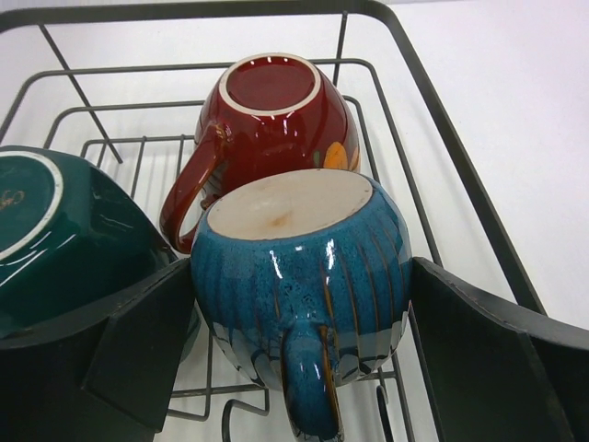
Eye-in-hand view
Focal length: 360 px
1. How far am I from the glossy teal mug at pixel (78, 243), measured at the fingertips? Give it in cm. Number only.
8.0
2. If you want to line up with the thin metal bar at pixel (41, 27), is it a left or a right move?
left
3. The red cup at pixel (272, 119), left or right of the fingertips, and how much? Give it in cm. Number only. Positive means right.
-1.5
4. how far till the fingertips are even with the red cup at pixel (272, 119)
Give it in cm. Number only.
7.6
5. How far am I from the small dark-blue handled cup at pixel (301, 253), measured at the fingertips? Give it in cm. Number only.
4.2
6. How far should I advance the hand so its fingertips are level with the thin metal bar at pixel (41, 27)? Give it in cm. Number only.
15.9
